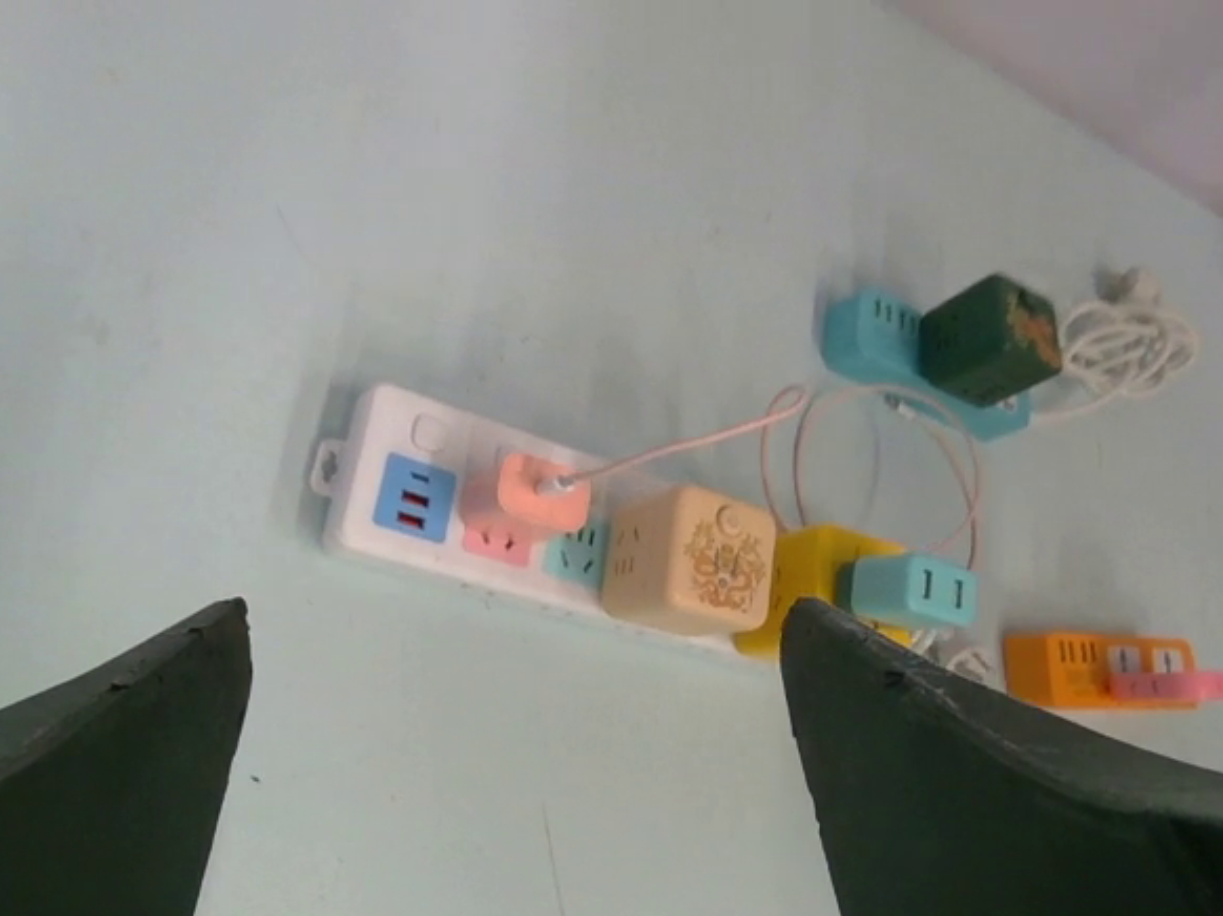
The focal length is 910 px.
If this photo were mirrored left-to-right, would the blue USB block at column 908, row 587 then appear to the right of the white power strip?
no
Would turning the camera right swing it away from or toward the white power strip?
away from
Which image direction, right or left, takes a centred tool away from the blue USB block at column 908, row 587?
left
